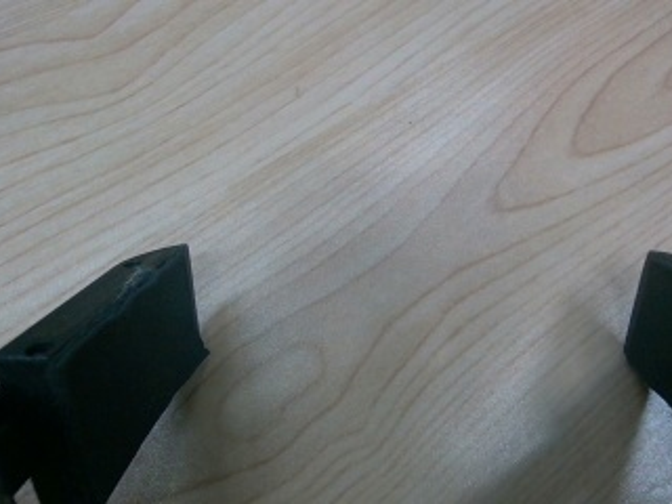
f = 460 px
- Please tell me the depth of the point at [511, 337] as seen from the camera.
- Estimated at 0.095 m.
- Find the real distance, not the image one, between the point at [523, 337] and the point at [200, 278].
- Somewhere around 0.072 m.
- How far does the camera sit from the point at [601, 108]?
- It's about 0.119 m away.
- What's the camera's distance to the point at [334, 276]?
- That's 0.103 m.
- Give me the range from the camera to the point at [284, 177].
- Approximately 0.115 m.
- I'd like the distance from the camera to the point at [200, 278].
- About 0.105 m from the camera.
